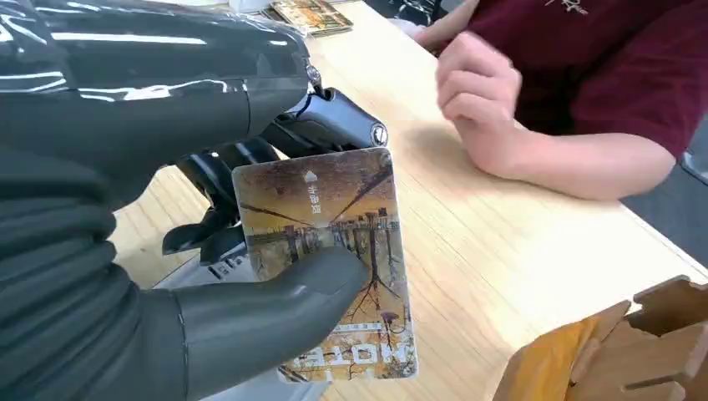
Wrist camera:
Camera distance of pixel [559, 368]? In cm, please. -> ~16.6 centimetres
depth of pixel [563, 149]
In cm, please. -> ~30.9 centimetres
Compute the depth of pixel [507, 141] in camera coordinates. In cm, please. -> ~29.4 centimetres
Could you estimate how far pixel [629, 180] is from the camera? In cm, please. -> ~31.7 centimetres
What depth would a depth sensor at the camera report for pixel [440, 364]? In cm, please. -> ~21.2 centimetres
